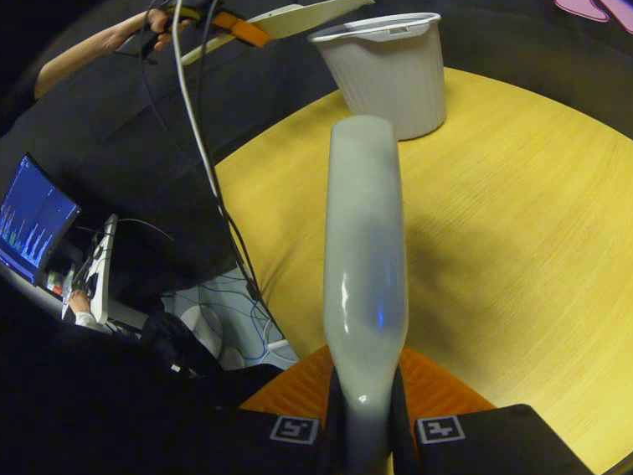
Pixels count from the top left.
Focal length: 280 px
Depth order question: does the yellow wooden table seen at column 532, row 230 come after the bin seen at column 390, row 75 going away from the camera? No
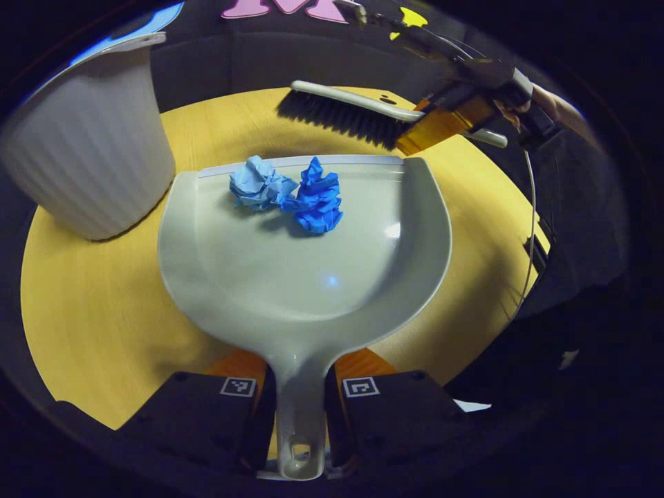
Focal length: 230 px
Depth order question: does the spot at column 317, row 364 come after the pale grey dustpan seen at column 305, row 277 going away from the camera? No
